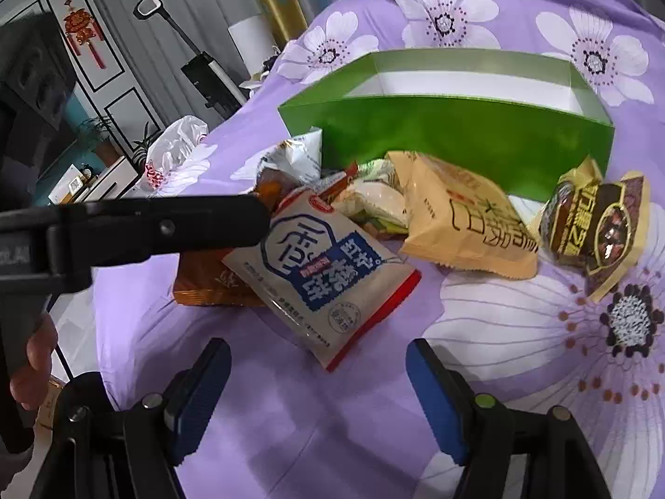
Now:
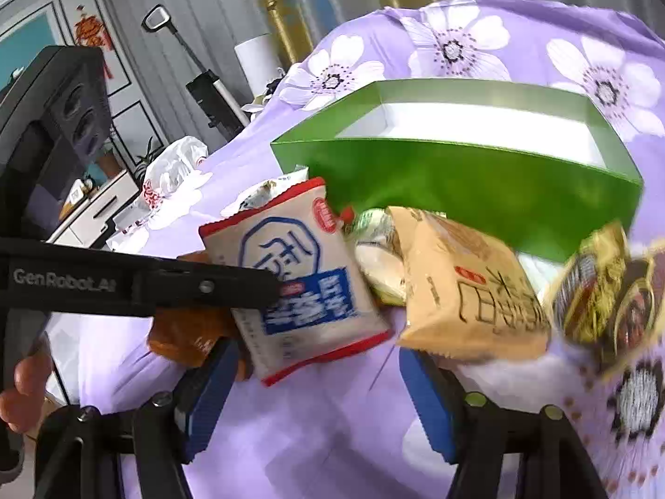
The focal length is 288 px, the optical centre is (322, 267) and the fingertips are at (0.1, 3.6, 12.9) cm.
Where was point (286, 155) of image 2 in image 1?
[293, 118]
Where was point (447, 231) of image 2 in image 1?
[439, 166]
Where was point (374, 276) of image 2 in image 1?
[379, 207]
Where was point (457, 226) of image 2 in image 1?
[449, 165]
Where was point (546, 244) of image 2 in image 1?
[532, 185]
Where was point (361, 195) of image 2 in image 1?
[364, 149]
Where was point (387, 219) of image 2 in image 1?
[387, 164]
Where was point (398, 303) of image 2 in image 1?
[403, 231]
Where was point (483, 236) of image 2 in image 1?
[473, 174]
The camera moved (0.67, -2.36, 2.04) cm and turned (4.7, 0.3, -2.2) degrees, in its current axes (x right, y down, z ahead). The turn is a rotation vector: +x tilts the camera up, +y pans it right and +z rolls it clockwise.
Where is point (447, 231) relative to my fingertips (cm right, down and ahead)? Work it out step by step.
Same point in image 1: (439, 166)
Lens distortion: too large to triangulate
Depth by eye: about 12.4 cm
Right of the camera: about 5.8 cm
Down from the camera: about -1.7 cm
Offset = (right, down, depth) - fingertips = (5.8, -1.7, 12.4) - (0.1, 3.6, 12.9) = (5.7, -5.3, -0.5) cm
If I closed now, would that point be between the fingertips? no
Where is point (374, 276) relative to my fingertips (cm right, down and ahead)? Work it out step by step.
Same point in image 1: (379, 207)
Lens distortion: small
Corrected for the turn = (379, 207) rotated by (-4.7, -0.3, 2.2) degrees = (378, 233)
Parallax in y = 233 - 276 = -43 px
Pixels from centre = 233 - 267 = -34 px
Depth = (focal length * move down - pixels from centre * move ahead) / parallax = (288 * (-2.36) - (-34) * 2.04) / (-43) = (-679.68 - (-69.36)) / (-43) = -610.32 / (-43) = 14.2 cm
Right of the camera = (x - centre x) * depth / focal length = (374 - 322) * 14.2 / 288 = 2.6 cm
Down from the camera = (y - centre y) * depth / focal length = (276 - 267) * 14.2 / 288 = 0.4 cm
Offset = (right, down, depth) - fingertips = (2.6, 0.4, 14.2) - (0.1, 3.6, 12.9) = (2.5, -3.2, 1.3) cm
If I closed now, would that point be between the fingertips? no
